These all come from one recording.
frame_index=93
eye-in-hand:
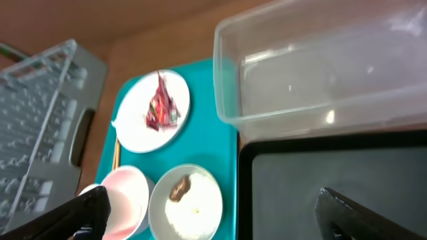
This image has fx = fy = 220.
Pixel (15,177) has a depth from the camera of 21.4 in.
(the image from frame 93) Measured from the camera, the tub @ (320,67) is 14.3 in away.
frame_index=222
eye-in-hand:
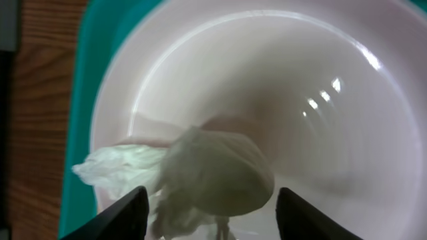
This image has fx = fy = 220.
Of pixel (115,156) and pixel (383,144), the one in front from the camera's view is pixel (383,144).
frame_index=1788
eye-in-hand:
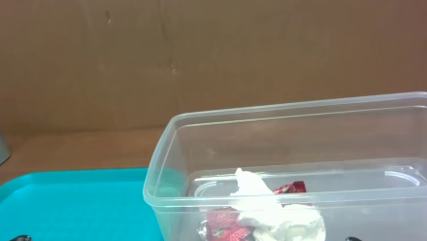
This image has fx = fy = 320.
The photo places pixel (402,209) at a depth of 9.6 in.
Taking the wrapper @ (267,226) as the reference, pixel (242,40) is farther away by 12.0 in.
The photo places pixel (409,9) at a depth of 20.7 in.
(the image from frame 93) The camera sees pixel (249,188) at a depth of 12.8 in.
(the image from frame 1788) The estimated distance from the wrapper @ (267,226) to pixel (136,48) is 17.4 in.
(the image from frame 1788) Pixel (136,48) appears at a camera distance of 23.2 in.
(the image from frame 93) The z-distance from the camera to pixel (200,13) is 22.4 in.
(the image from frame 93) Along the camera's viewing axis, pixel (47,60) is 24.3 in out.
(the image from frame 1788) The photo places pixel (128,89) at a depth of 24.7 in.
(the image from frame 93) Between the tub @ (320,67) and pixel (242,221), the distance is 10.9 in.
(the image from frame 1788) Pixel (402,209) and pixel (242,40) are 15.4 in apart.
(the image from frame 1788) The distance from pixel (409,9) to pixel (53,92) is 26.3 in.
